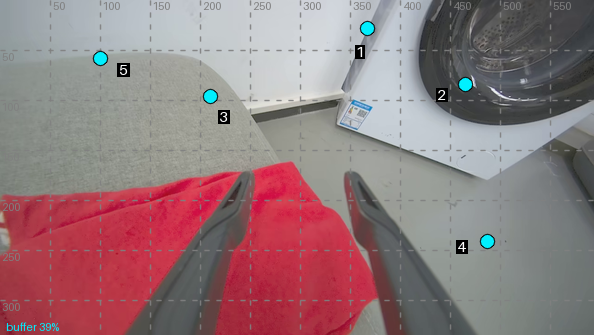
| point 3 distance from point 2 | 73.5 centimeters |
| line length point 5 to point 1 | 73.0 centimeters |
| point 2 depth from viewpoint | 65.8 centimeters |
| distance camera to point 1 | 72.6 centimeters |
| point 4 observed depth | 79.9 centimeters |
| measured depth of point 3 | 27.6 centimeters |
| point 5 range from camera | 26.2 centimeters |
